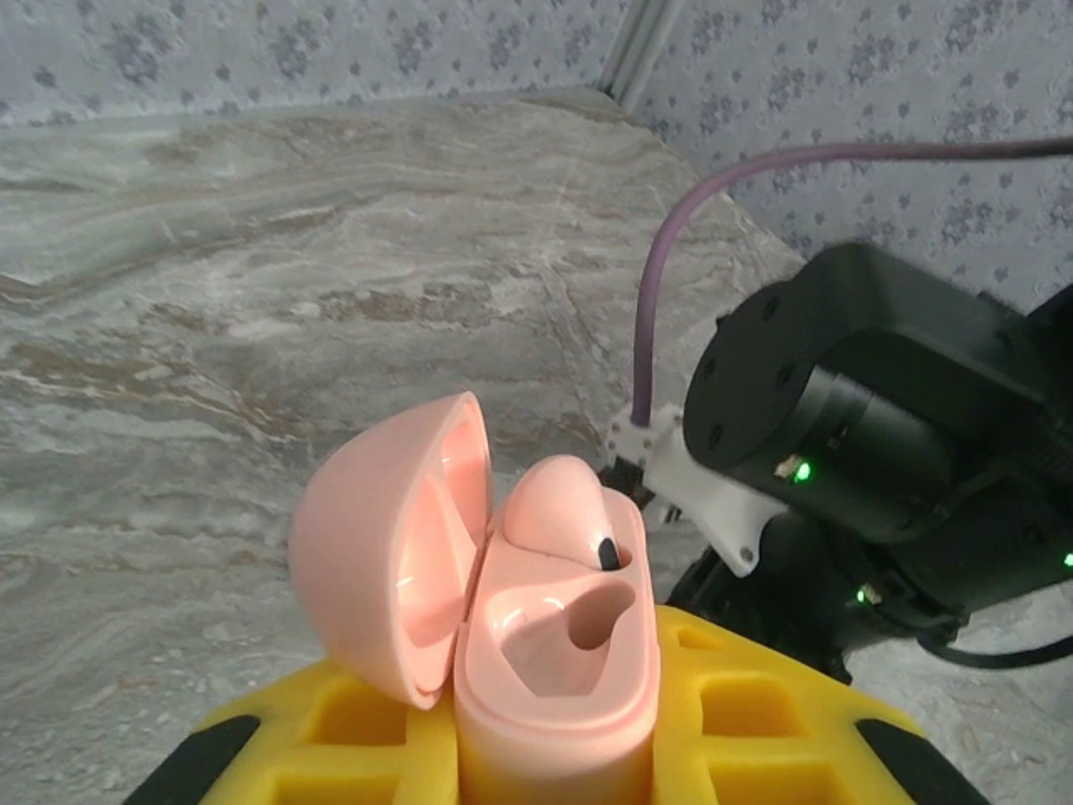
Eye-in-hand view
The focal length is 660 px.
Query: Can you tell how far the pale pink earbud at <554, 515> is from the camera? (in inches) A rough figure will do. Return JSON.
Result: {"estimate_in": 3}
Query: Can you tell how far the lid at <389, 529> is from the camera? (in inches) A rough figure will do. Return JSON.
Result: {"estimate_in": 2}
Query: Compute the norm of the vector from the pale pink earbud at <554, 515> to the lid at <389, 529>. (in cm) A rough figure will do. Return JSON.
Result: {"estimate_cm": 3}
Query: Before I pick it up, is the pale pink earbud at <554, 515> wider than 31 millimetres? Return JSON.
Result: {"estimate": false}
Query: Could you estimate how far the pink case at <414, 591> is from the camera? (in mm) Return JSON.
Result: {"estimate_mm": 64}
